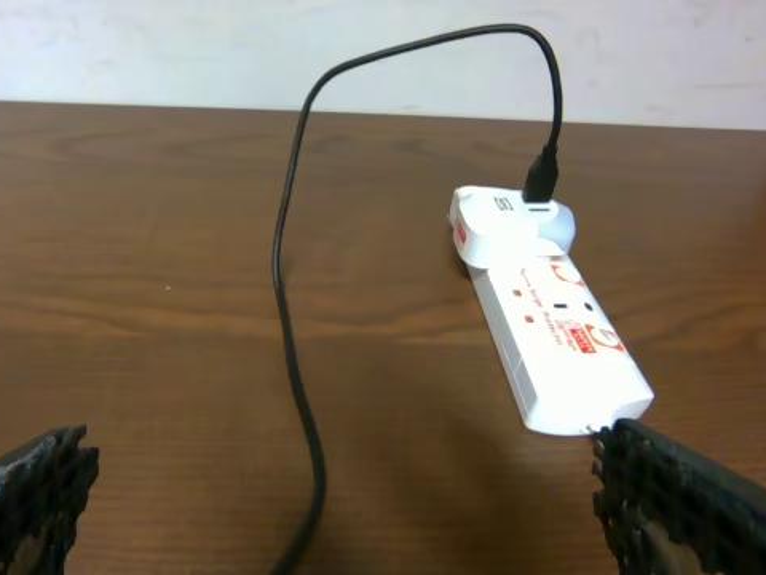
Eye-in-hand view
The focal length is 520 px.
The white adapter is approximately 6.3 cm in width.
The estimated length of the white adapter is 15.0 cm.
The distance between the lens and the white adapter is 25.3 cm.
